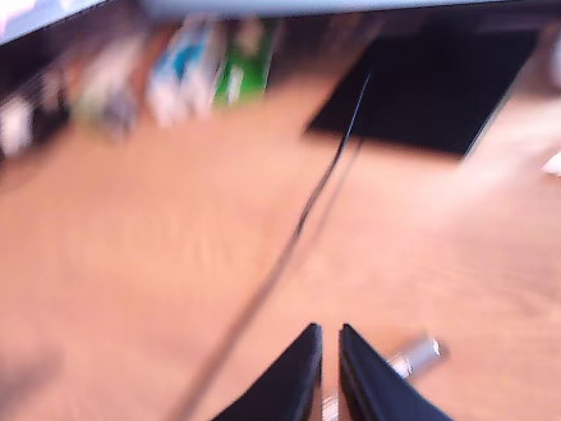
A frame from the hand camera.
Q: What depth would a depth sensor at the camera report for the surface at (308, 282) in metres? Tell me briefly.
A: Roughly 0.45 meters.
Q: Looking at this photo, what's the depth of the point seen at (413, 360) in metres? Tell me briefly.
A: About 0.35 meters.
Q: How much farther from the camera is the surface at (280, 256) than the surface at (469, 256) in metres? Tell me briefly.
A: By about 0.08 meters.
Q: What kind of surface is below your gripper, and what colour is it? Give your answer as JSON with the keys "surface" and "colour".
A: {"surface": "wood-look flat surface", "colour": "light orange-brown"}
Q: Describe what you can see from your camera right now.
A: The view is blurry, with two dark gripper fingertips at the bottom edge in front of a silvery, cylindrical item. A thin dark cable or stick-like thing runs diagonally across the surface towards a flat black panel at the upper right. At the upper left there is a blurred cluster of items, including something bright green and something blue and white.
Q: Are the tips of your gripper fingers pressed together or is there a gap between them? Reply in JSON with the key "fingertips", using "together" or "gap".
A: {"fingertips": "gap"}
